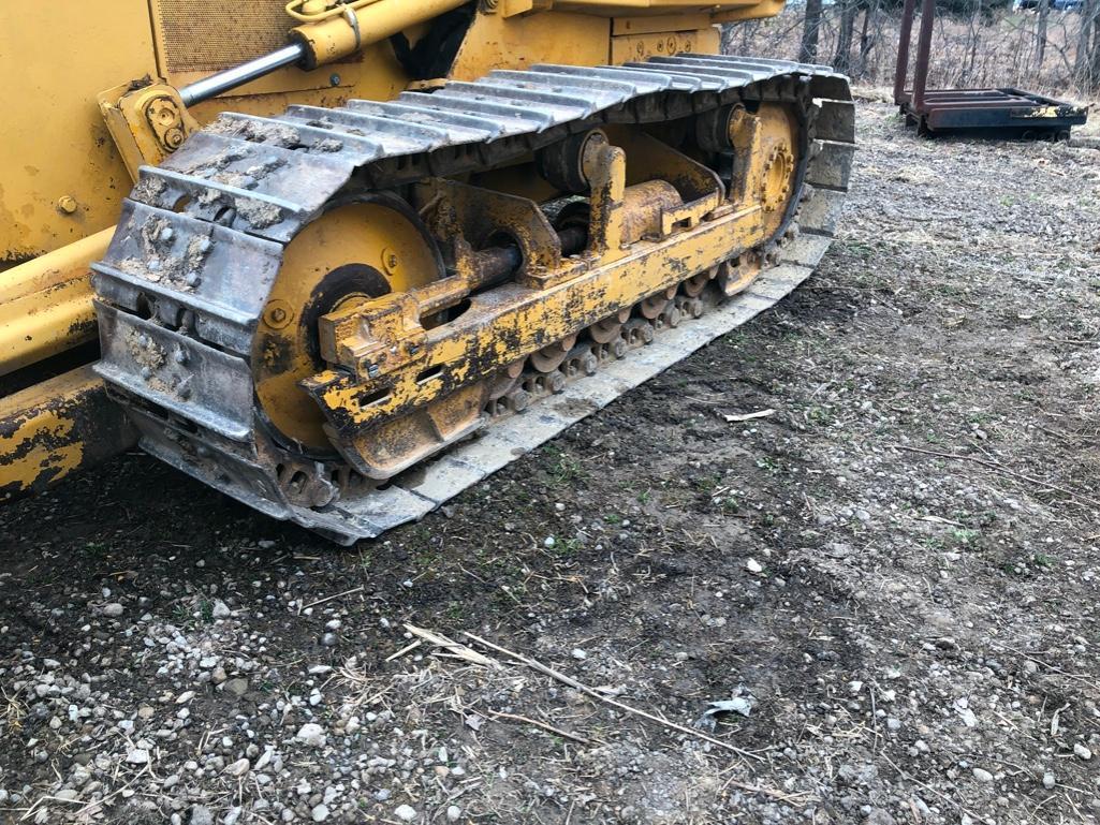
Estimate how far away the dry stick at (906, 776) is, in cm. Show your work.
Opposite edges: (881, 750), (973, 824)
Actual size ≈ 30.1 cm
Size in the image = √((973 - 881)² + (824 - 750)²) = 118 px
Focal length ≈ 1040 px
Depth = focal length × actual size / size in the image = 1040 × 30.1 / 118 = 265.3 cm
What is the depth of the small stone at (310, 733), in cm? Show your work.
Opposite edges: (295, 736), (326, 736)
Actual size ≈ 8.1 cm
Size in the image = 326 - 295 = 31 px
Depth = focal length × actual size / size in the image = 1040 × 8.1 / 31 = 271.7 cm
